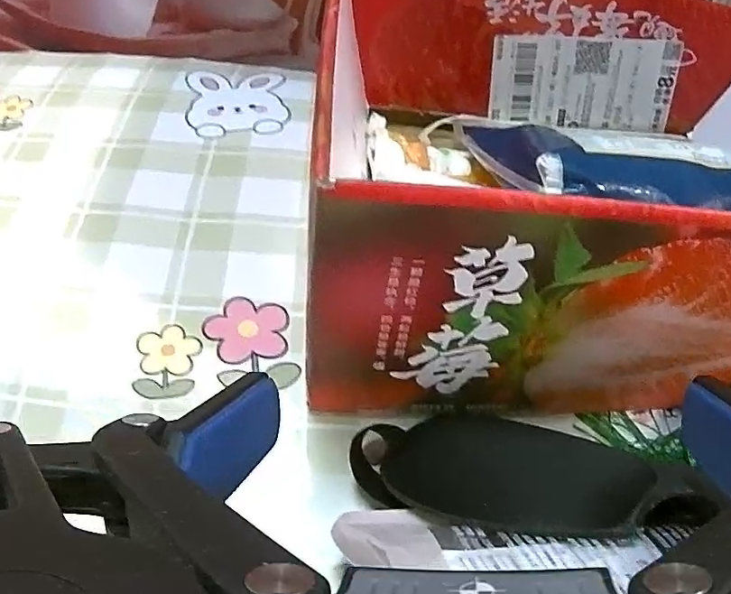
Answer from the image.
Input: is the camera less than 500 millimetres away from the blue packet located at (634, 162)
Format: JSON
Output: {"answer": true}
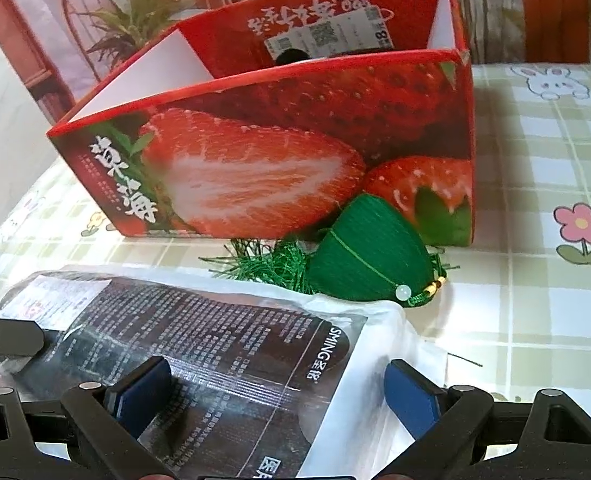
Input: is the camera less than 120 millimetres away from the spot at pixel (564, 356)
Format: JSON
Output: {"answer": false}
